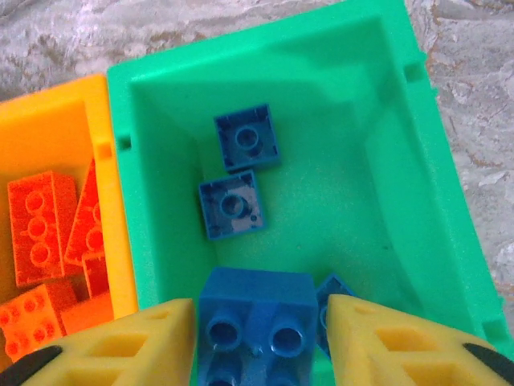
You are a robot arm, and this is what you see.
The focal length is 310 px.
Q: If this photo were rotated 90 degrees clockwise, would the red bricks near (36, 226) be below or above the blue brick near (257, 318)? Format: JSON
A: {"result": "above"}
Q: If the blue brick near (257, 318) were moved slightly rightward in the frame, would it get farther from the red bricks near (36, 226) in the image? Format: JSON
A: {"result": "yes"}
Q: Judging sizes from this photo as if everything were the same distance away, would you overestimate or underestimate the size of the blue brick near (257, 318) relative to the red bricks near (36, 226)? Format: JSON
A: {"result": "overestimate"}
